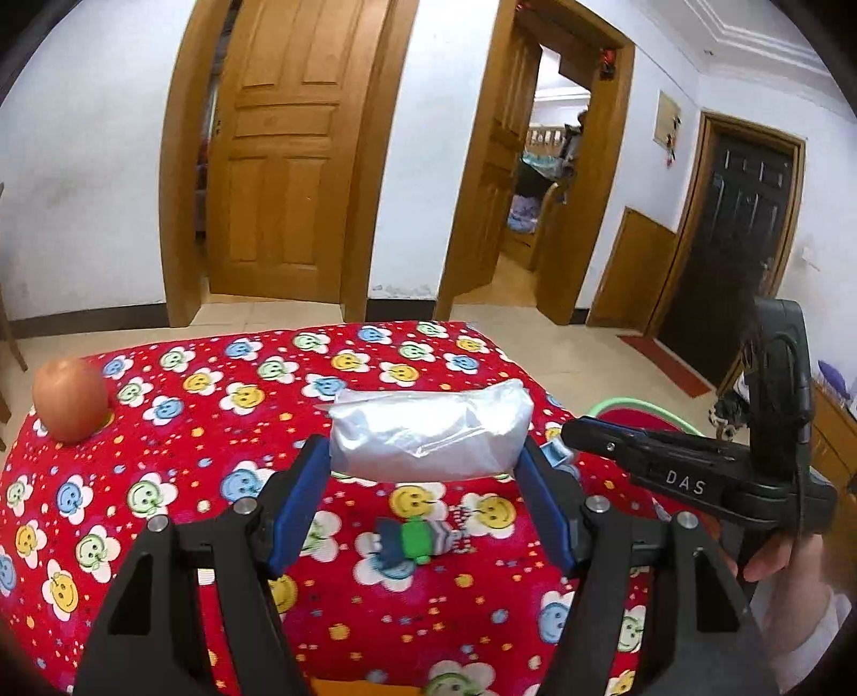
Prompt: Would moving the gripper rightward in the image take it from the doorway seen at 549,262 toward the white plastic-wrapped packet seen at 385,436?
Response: No

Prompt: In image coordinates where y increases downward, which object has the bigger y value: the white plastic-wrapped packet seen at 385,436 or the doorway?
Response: The white plastic-wrapped packet

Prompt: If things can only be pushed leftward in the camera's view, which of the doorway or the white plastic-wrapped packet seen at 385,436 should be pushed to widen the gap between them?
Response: The white plastic-wrapped packet

